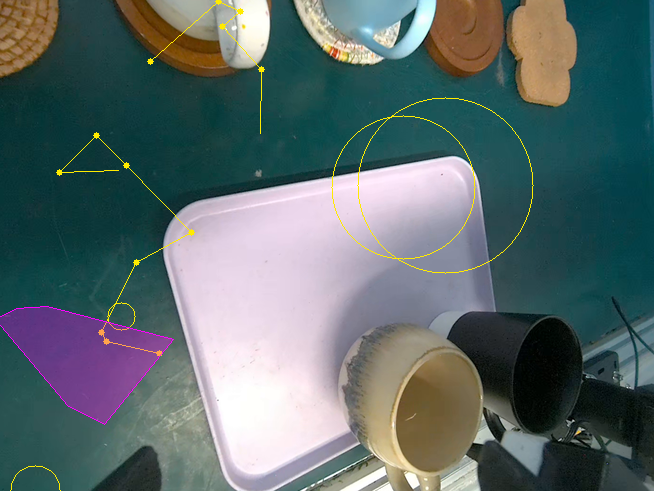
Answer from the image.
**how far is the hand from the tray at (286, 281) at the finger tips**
7.0 inches

